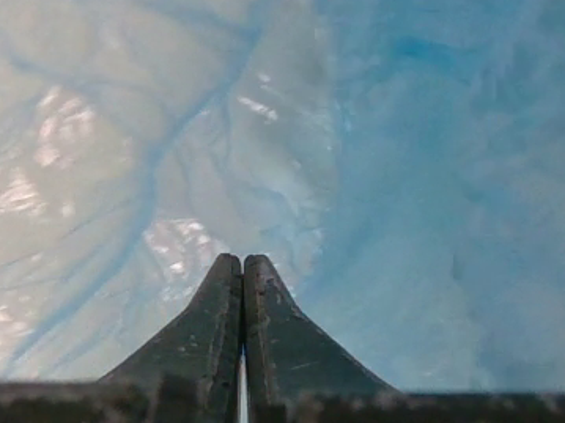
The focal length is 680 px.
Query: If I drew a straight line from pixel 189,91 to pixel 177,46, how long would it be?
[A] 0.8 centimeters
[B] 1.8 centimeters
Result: B
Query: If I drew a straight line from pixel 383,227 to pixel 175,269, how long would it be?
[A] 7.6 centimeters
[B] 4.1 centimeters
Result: A
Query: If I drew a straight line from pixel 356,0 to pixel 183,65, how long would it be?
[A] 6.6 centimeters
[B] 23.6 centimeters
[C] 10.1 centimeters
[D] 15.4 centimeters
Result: A
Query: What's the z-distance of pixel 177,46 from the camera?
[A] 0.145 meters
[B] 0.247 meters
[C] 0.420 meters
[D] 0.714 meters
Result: B
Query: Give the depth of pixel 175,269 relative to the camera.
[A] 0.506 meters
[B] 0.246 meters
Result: B
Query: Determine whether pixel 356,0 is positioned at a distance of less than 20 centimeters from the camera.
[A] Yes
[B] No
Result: B
